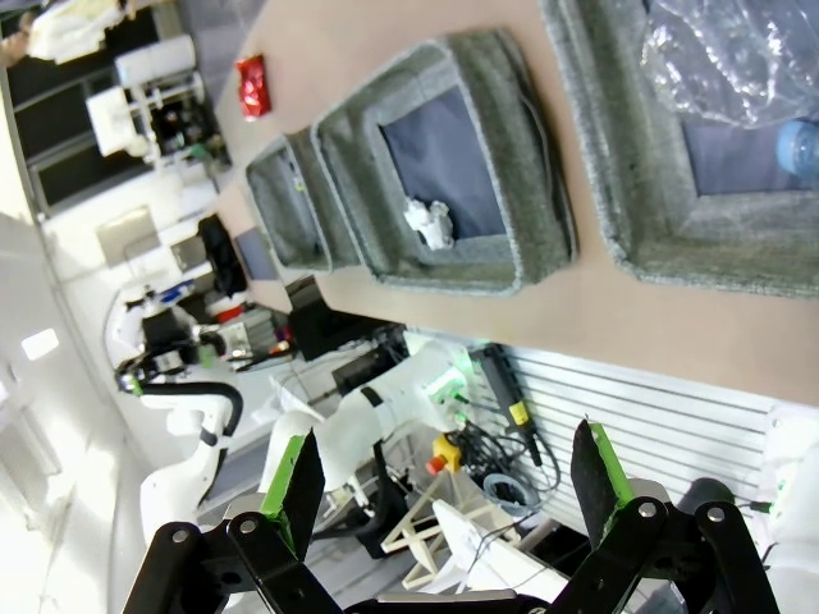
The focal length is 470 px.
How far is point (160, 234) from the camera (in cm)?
482.9
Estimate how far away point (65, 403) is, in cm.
321.0
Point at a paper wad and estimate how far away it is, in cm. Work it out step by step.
Pixel: (429, 221)
Edge pixels: (429, 206), (429, 247)
Size in the image = 247 - 206 = 41 px
Real size ≈ 5.0 cm
Distance from the camera = focal length * real size / size in the image = 470 * 5.0 / 41 = 57.3 cm
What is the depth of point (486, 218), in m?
0.471
